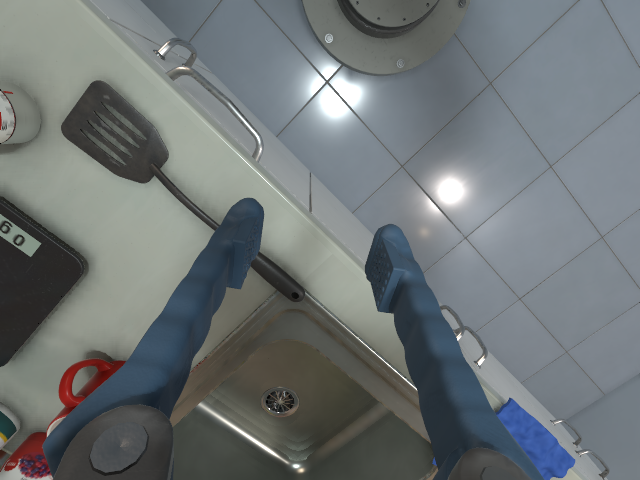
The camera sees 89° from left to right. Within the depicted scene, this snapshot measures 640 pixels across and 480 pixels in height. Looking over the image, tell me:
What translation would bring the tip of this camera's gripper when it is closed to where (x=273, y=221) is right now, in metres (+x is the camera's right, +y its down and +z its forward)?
(-0.055, -0.023, 0.223)

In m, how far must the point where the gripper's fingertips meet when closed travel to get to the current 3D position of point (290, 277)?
0.241

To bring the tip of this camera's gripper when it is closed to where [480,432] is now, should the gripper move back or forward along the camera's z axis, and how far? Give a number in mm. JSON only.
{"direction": "back", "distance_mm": 96}

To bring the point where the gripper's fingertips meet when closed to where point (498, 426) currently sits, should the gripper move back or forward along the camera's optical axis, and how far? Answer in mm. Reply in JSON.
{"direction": "back", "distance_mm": 93}

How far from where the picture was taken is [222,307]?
437 mm

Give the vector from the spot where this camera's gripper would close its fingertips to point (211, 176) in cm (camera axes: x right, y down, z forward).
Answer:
(-12.4, -7.4, 20.3)

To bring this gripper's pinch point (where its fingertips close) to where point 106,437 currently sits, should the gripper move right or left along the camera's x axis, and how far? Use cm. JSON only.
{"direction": "left", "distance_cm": 3.8}

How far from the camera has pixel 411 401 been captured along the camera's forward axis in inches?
19.74

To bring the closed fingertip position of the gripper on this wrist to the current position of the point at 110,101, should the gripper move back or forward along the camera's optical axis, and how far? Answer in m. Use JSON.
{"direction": "forward", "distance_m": 0.166}

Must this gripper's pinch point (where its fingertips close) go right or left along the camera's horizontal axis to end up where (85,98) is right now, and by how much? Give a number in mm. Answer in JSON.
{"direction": "left", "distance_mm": 242}

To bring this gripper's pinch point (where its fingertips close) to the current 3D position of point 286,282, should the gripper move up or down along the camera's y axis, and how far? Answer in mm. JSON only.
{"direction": "down", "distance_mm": 53}

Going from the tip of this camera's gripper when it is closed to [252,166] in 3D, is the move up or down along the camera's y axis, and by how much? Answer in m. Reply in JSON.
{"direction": "up", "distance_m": 0.085}

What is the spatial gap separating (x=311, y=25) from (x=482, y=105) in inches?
25.56

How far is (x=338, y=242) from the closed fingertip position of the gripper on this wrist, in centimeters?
25.7

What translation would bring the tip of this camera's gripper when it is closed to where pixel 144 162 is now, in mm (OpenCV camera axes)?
(-196, -87, 192)

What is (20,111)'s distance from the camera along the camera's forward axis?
0.326 m

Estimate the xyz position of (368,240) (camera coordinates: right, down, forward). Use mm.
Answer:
(137, 1, 920)

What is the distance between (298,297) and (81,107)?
0.317 meters

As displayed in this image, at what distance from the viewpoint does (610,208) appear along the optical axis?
1.302 metres
